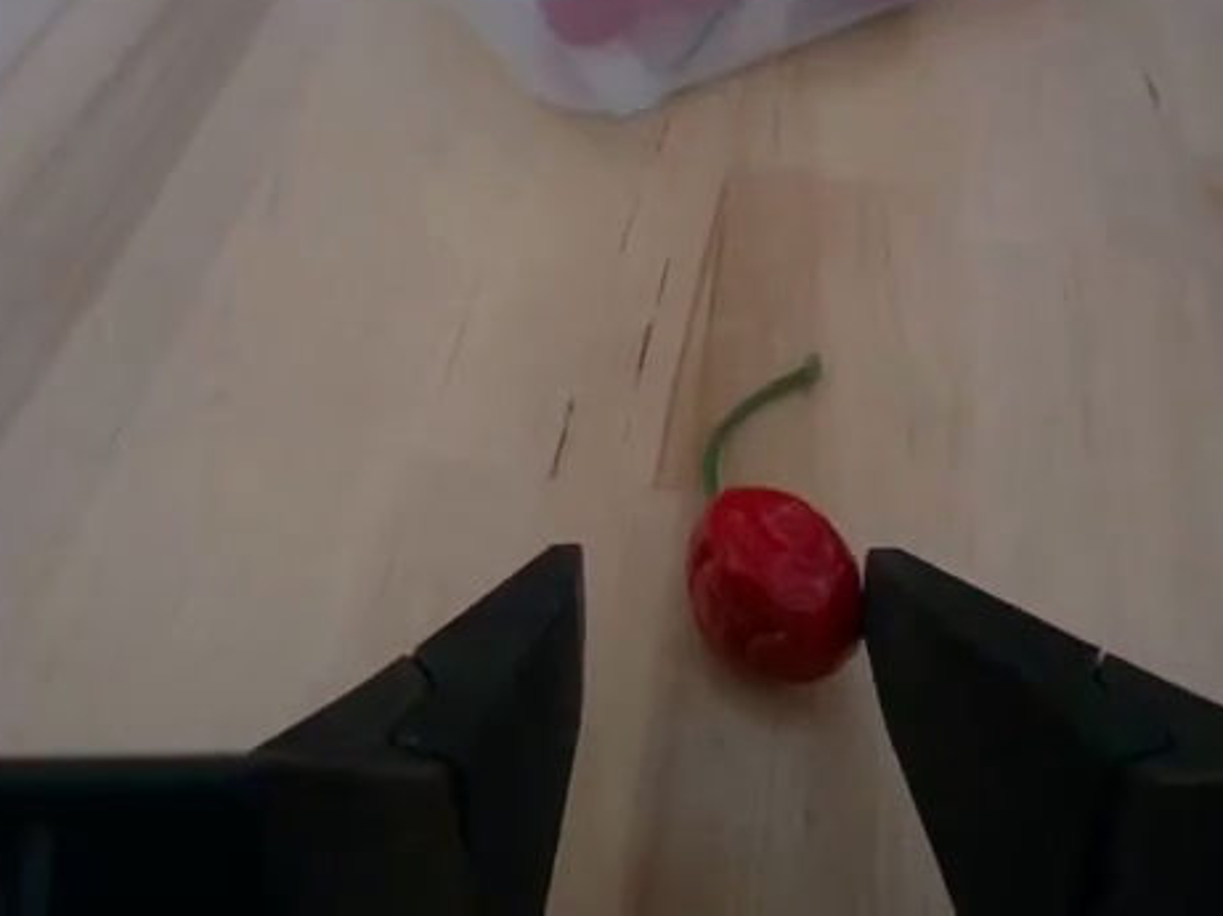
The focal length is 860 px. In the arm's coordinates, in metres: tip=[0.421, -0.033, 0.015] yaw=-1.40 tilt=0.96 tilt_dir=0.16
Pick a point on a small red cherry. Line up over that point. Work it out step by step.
Small red cherry: pixel (773, 580)
Spot straight below the gripper: (724, 596)
Offset right in the picture ≈ 0.005 m
Offset up in the picture ≈ 0.000 m
Picture right, in the arm's axes = (cos(yaw), sin(yaw)) = (cos(-1.40), sin(-1.40)) = (0.170, -0.985)
Picture up, in the arm's axes = (-sin(yaw), cos(yaw)) = (0.985, 0.170)
Move = offset right × picture right + offset up × picture up = 0.005 × (0.170, -0.985) + 0.000 × (0.985, 0.170) = (0.001, -0.005) m
Target = tip + move = (0.421, -0.033) + (0.001, -0.005) = (0.422, -0.038) m
Length of the move = √(0.001² + (-0.005)²) = 0.005 m
Lined up already (within 0.02 m)? 0.005 < 0.02, so yes
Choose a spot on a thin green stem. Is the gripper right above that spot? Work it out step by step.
Thin green stem: pixel (733, 415)
Spot straight below the gripper: (724, 596)
Offset right in the picture ≈ 0.005 m
Offset up in the picture ≈ 0.040 m
Picture right, in the arm's axes = (cos(yaw), sin(yaw)) = (cos(-1.40), sin(-1.40)) = (0.170, -0.985)
Picture up, in the arm's axes = (-sin(yaw), cos(yaw)) = (0.985, 0.170)
Move = offset right × picture right + offset up × picture up = 0.005 × (0.170, -0.985) + 0.040 × (0.985, 0.170) = (0.040, 0.002) m
Target = tip + move = (0.421, -0.033) + (0.040, 0.002) = (0.461, -0.031) m
Length of the move = √(0.040² + 0.002²) = 0.040 m
Lined up (within 0.02 m)? 0.040 ≥ 0.02, so no
